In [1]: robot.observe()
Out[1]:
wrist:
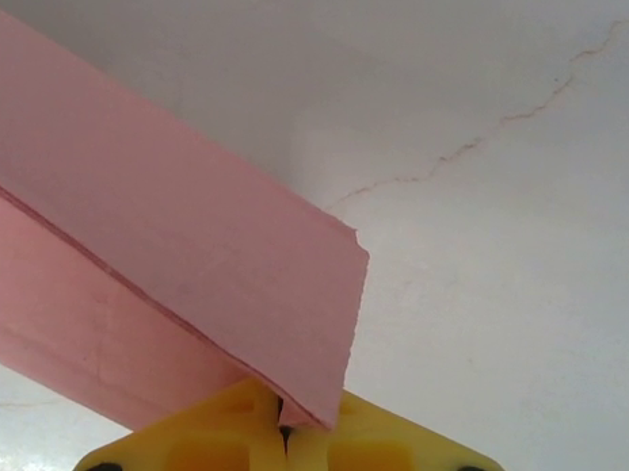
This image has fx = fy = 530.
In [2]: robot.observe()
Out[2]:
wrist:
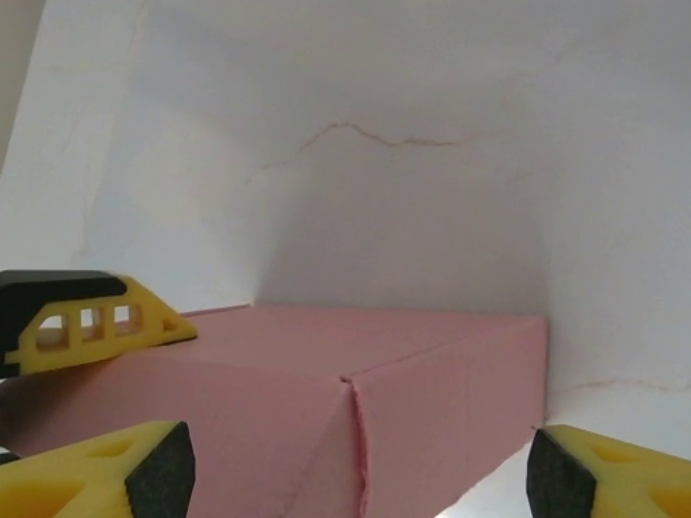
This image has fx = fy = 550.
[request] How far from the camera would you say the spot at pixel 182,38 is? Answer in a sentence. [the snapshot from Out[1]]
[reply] The picture puts the spot at pixel 182,38 at a depth of 185 millimetres.
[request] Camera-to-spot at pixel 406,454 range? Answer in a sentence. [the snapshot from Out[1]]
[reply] Relative to the camera, the spot at pixel 406,454 sits at a depth of 70 millimetres.
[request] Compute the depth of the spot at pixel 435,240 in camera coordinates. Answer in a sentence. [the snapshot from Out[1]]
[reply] The spot at pixel 435,240 has a depth from the camera of 203 millimetres.
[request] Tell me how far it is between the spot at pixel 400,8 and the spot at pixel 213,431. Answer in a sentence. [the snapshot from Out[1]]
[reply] The distance separating the spot at pixel 400,8 and the spot at pixel 213,431 is roughly 171 millimetres.
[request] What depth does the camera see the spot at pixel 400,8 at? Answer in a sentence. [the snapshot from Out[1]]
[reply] From the look of it, the spot at pixel 400,8 is 195 millimetres from the camera.
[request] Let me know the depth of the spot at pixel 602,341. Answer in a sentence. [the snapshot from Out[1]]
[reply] Looking through the camera, the spot at pixel 602,341 is about 215 millimetres away.
